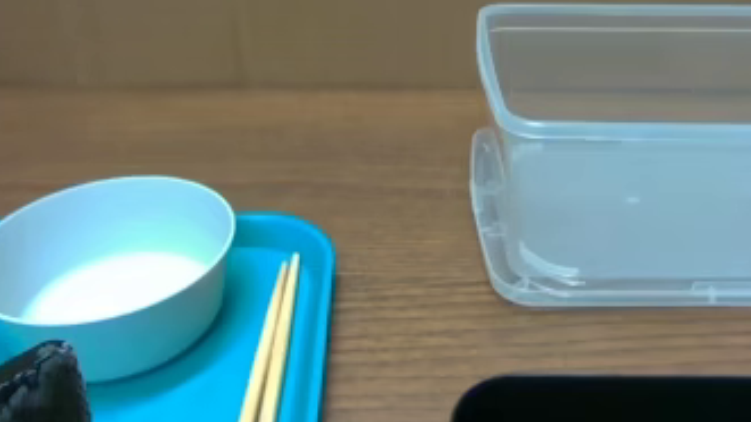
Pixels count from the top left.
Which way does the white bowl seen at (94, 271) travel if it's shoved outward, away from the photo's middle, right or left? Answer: Left.
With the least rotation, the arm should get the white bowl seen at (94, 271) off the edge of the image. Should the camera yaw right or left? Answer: Right.
